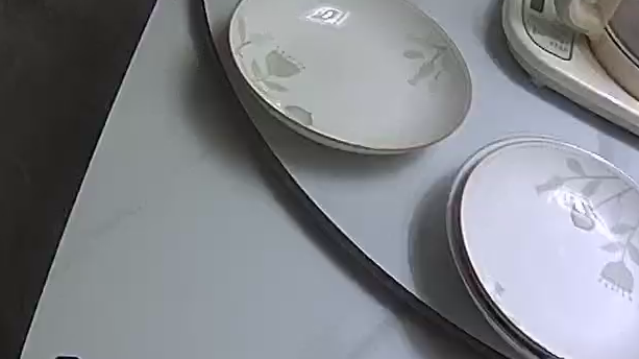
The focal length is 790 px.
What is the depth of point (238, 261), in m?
0.493
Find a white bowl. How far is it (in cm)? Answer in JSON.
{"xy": [340, 57], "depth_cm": 60.2}
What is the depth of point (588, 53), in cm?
64.7
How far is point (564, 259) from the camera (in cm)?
50.8
